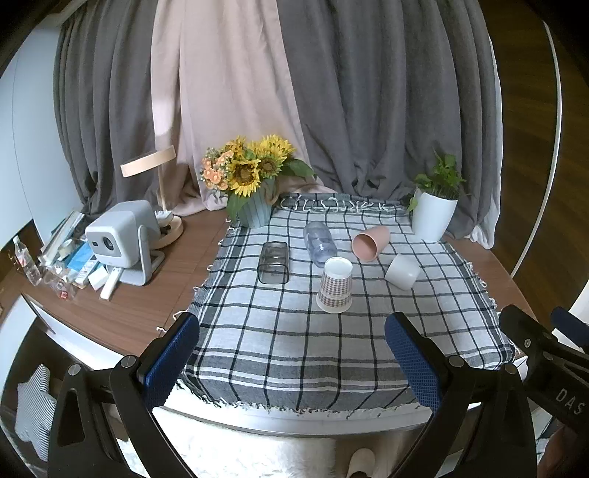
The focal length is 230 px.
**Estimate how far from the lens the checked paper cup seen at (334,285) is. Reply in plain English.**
From where the picture was taken, the checked paper cup seen at (334,285) is about 39 cm away.

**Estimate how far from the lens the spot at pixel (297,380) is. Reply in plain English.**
From where the picture was taken, the spot at pixel (297,380) is about 31 cm away.

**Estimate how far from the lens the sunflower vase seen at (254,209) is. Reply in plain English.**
From where the picture was taken, the sunflower vase seen at (254,209) is about 64 cm away.

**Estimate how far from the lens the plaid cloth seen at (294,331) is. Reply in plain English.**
From where the picture was taken, the plaid cloth seen at (294,331) is about 39 cm away.

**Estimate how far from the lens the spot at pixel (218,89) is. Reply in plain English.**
From where the picture was taken, the spot at pixel (218,89) is about 53 cm away.

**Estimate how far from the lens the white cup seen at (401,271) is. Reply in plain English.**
From where the picture was taken, the white cup seen at (401,271) is about 44 cm away.

